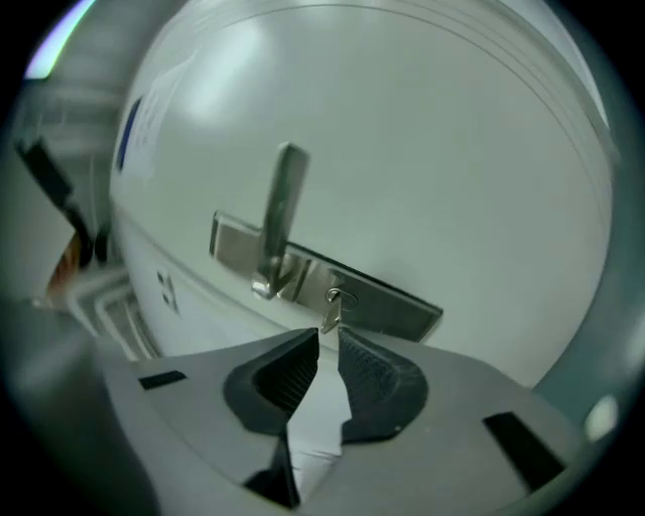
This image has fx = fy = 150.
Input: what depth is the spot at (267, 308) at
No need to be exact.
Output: 21 centimeters.
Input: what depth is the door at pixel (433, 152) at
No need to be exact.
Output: 12 centimeters.
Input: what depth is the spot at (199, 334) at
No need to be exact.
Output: 44 centimeters.
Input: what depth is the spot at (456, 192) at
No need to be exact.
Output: 13 centimeters.
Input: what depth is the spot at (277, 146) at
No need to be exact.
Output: 15 centimeters.
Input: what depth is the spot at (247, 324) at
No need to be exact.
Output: 30 centimeters.
